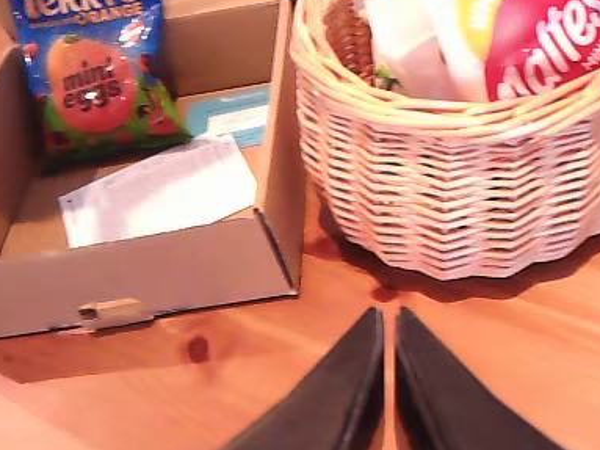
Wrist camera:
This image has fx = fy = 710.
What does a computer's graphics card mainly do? It handles the calculations needed to draw images and video on the screen.
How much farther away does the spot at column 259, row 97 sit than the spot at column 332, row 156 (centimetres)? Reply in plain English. The camera's distance to the spot at column 259, row 97 is greater than its distance to the spot at column 332, row 156 by 18.1 centimeters.
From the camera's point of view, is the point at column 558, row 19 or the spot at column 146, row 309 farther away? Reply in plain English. In this photo, of the spot at column 146, row 309 and the point at column 558, row 19, the more distant one is the spot at column 146, row 309.
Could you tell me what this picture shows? It shows an open cardboard box and a full wicker basket side by side on a wooden surface, with the dark tips of a gripper at the bottom.
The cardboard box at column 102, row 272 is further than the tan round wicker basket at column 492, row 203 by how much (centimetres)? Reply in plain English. Along the optical axis, the cardboard box at column 102, row 272 is offset behind the tan round wicker basket at column 492, row 203 by 7.1 centimeters.
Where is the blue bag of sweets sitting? It is inside the open container on the left, behind a white piece of paper.
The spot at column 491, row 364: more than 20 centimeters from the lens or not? Yes.
